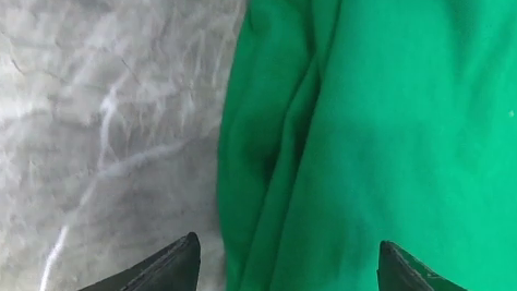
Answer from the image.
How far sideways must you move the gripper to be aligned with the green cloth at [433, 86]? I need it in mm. Right by 56 millimetres.
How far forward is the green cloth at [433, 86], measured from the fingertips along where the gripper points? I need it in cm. 6.1 centimetres.
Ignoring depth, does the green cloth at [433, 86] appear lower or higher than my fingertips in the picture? Higher.
